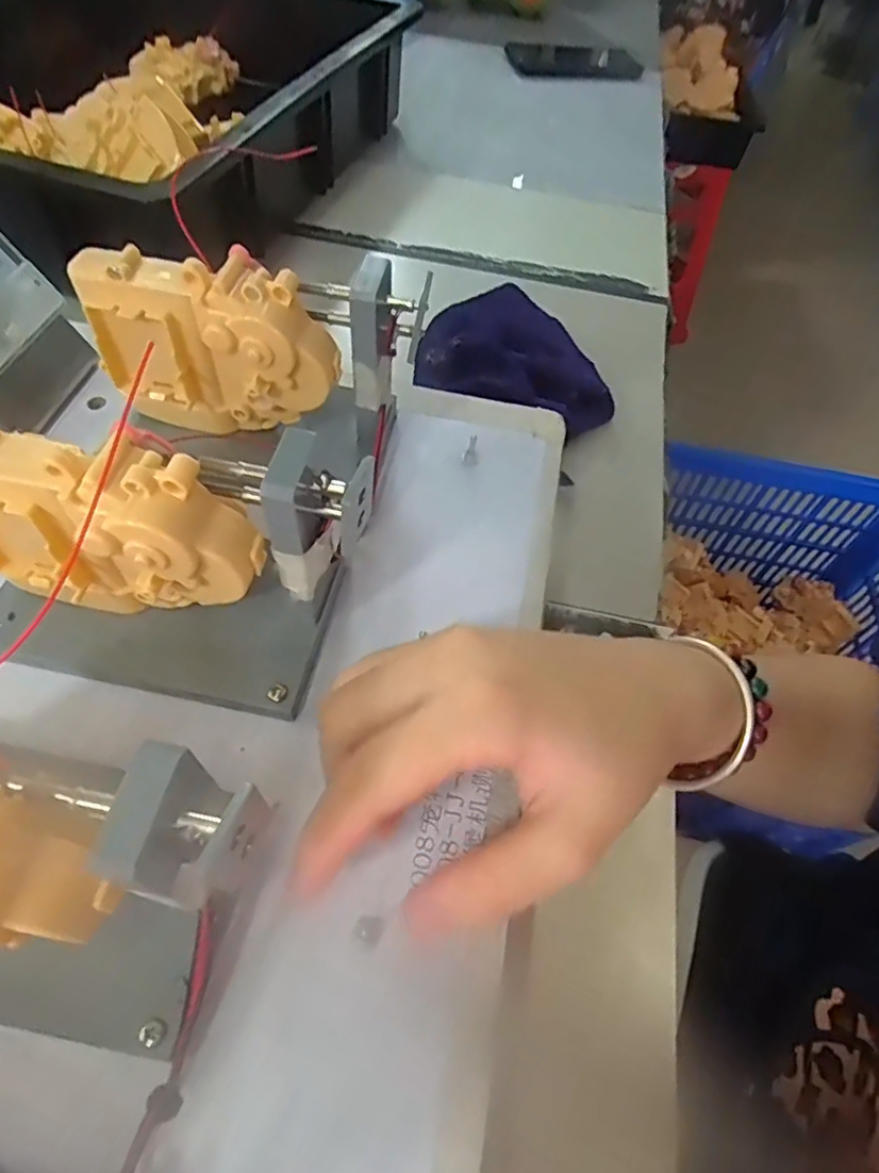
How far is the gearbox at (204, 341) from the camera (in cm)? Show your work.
Endpoints: (94, 342), (335, 342)
Physical size ≈ 9.8 cm
Size in pixels = 335 − 94 = 241 px
Focal length ≈ 630 px
Depth = focal length × physical size ÷ size in pixels = 630 × 9.8 ÷ 241 = 25.6 cm
